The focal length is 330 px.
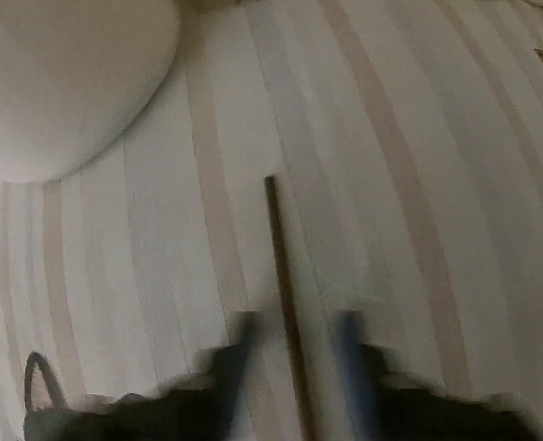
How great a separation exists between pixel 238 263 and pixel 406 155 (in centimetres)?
8.5

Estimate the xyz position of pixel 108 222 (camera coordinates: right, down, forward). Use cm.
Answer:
(-7.4, 0.0, 13.3)

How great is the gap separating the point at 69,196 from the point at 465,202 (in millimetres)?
187

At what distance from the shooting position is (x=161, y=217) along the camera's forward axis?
0.132 metres

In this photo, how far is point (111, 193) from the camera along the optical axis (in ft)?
0.447

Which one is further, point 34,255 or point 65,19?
point 34,255

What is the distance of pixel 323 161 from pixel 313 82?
0.042 m

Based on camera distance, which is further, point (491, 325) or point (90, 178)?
point (90, 178)

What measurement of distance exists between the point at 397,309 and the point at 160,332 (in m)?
0.096

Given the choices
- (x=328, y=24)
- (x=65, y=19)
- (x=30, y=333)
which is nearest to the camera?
(x=65, y=19)

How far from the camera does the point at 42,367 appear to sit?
120mm

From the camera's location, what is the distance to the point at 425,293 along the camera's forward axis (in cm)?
11.8

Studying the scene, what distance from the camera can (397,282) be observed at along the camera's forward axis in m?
0.120

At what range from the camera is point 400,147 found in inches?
5.20

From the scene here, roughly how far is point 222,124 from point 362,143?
0.204 feet

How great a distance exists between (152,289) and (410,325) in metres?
0.106

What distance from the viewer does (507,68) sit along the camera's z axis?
0.140m

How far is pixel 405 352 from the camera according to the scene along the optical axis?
0.113 meters

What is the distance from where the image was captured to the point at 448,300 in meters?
0.116

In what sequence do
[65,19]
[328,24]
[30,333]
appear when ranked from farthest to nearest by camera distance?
1. [328,24]
2. [30,333]
3. [65,19]

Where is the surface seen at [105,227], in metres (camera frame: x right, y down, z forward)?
(-0.075, 0.003, 0.133)

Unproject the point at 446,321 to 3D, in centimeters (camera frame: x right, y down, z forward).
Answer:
(7.2, 4.1, 11.4)

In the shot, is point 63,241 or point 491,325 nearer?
point 491,325
